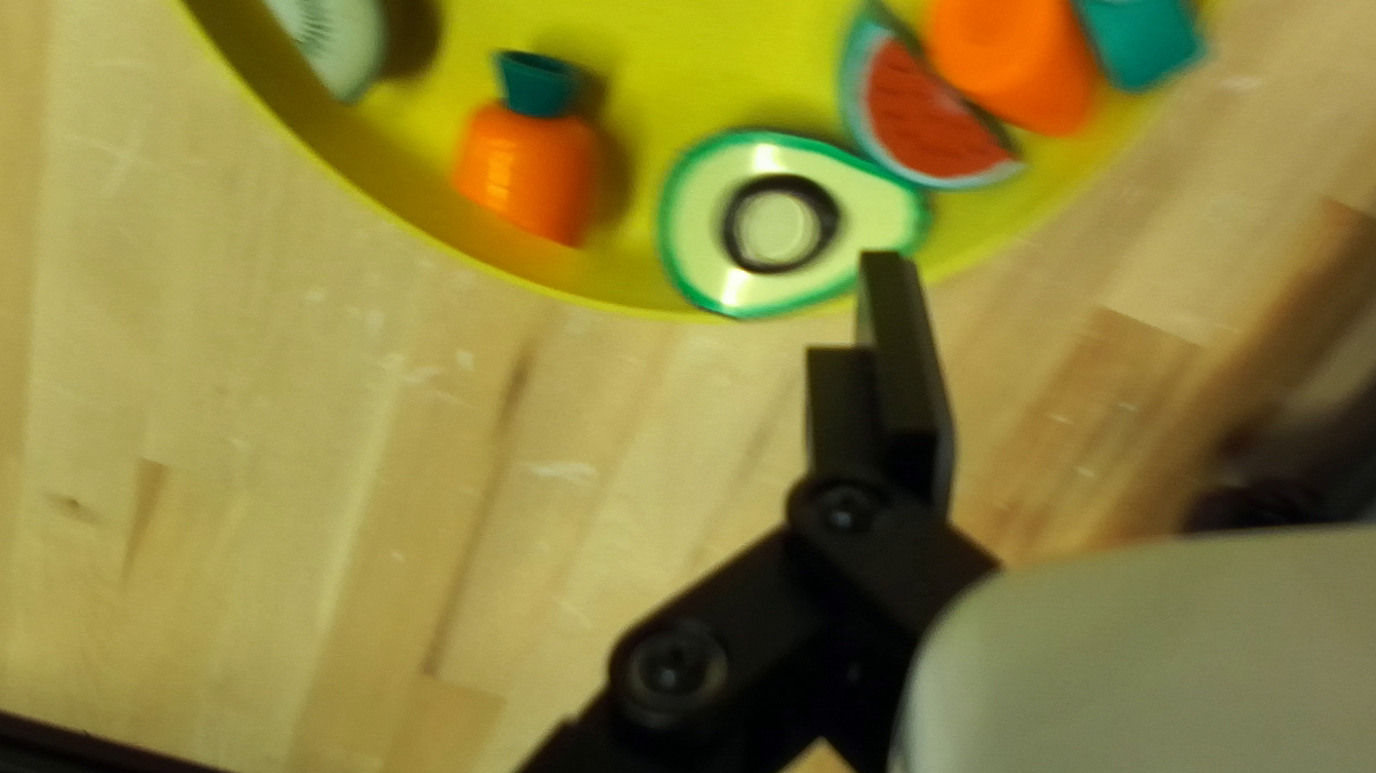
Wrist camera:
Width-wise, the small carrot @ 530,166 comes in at 3.2 cm.
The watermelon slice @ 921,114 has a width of 2.5 cm.
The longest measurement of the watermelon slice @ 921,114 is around 4.7 cm.
